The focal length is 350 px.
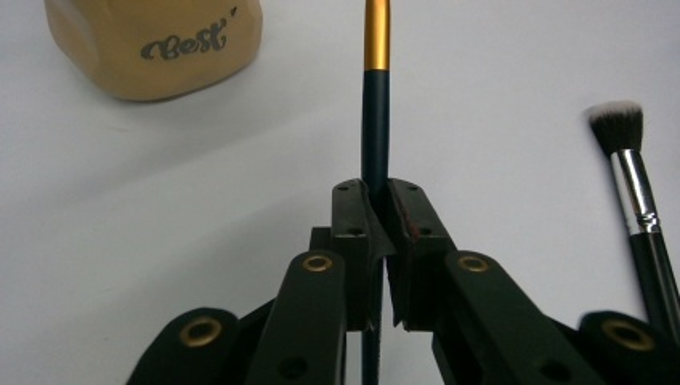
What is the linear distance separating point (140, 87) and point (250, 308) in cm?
10.0

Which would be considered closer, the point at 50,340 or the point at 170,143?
the point at 50,340

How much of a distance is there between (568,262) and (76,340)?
0.206m

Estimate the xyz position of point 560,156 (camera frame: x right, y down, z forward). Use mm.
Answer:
(121, -20, 190)

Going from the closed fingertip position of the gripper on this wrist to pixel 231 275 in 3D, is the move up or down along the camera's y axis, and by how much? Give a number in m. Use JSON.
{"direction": "down", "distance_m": 0.024}

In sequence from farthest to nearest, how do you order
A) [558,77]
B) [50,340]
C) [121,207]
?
[558,77] > [121,207] > [50,340]

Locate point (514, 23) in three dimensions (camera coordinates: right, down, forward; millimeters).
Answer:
(113, -111, 225)

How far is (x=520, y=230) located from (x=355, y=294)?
0.130m

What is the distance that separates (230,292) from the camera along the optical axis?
0.132 meters

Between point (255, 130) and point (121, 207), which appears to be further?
point (255, 130)

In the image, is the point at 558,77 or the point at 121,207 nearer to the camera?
the point at 121,207

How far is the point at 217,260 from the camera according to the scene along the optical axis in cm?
13.6

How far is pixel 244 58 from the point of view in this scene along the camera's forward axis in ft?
0.533

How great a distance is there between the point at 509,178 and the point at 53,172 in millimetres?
204

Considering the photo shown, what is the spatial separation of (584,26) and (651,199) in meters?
0.133

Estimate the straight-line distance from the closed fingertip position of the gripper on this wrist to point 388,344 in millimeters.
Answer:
55

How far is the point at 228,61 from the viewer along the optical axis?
154mm

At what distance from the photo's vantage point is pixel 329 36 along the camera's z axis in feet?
0.624

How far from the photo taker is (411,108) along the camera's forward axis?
0.182 meters

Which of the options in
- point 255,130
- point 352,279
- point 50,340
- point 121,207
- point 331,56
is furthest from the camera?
point 331,56

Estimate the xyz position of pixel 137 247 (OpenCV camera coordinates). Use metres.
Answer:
(-0.077, 0.021, 0.132)

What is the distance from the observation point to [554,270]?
0.163 m

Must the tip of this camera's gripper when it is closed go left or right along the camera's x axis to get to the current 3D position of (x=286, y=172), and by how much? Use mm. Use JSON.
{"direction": "left", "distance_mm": 34}

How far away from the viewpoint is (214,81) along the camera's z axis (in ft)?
0.523

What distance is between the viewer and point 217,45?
0.464 ft

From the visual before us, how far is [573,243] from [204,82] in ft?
0.629

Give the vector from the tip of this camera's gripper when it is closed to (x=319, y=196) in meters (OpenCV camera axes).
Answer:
(-0.019, -0.006, 0.041)
